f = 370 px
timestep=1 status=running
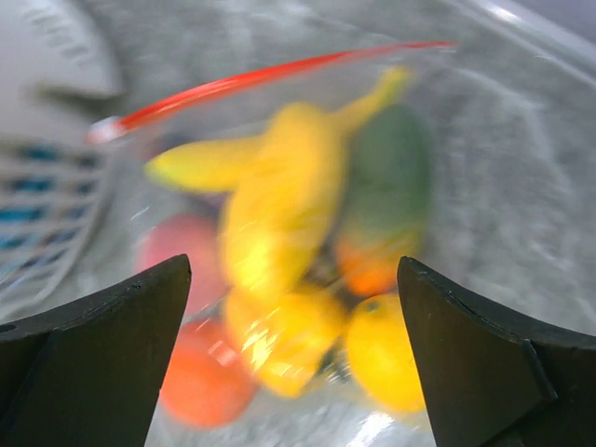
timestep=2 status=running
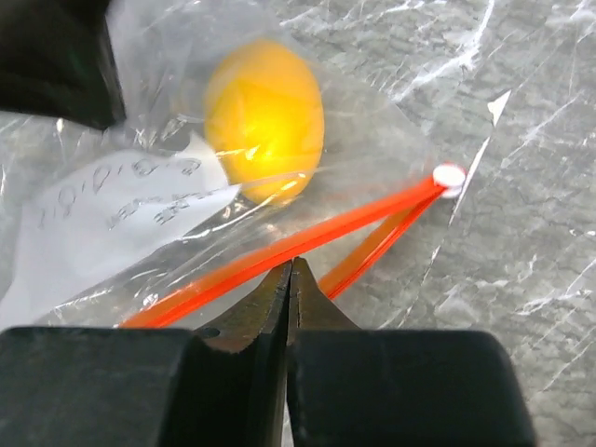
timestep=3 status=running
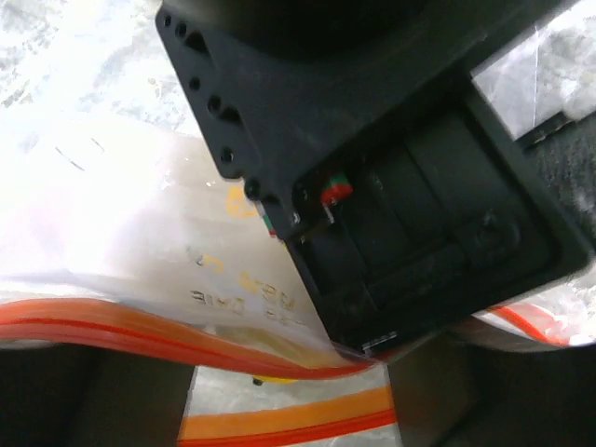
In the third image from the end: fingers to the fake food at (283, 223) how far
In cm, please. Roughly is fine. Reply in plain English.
The Euclidean distance from the gripper fingertips to the fake food at (283, 223) is 8 centimetres.
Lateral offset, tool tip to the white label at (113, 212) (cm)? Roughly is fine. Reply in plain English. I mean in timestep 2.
To be in line with the white label at (113, 212), the fingertips should slide 11 centimetres to the left.
